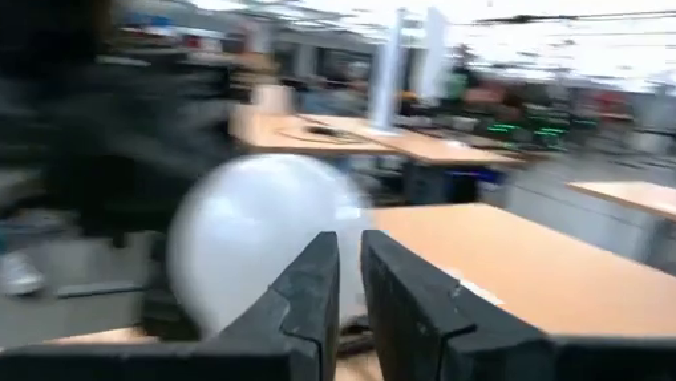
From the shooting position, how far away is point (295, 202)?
0.375 ft

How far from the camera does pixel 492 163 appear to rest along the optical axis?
8.579 ft

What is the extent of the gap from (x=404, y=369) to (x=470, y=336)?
0.070 ft

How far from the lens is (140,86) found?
166mm

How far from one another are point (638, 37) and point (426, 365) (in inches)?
217.62

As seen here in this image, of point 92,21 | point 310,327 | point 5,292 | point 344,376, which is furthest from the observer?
point 5,292

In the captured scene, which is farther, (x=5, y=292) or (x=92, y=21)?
(x=5, y=292)

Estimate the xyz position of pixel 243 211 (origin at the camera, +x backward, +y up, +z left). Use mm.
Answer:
(-110, -5, 24)

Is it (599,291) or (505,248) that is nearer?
(599,291)

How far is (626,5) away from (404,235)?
465.6 cm

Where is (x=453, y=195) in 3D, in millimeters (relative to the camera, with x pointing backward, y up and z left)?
(-2970, -32, -767)

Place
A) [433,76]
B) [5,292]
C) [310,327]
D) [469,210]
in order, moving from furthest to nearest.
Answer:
[433,76] > [5,292] > [469,210] > [310,327]

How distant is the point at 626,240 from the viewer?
3.691 meters

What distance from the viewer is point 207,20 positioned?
4711 mm

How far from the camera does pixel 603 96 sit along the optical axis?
14.602 feet

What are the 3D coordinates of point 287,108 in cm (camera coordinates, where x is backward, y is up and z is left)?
(-288.0, 55.7, 34.4)

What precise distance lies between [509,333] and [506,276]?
0.959 meters

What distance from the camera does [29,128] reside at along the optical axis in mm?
136

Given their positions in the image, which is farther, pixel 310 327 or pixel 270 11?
pixel 270 11

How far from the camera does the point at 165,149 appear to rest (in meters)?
0.148

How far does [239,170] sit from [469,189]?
10.179 feet

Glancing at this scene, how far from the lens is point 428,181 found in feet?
9.523

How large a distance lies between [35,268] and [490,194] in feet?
9.302
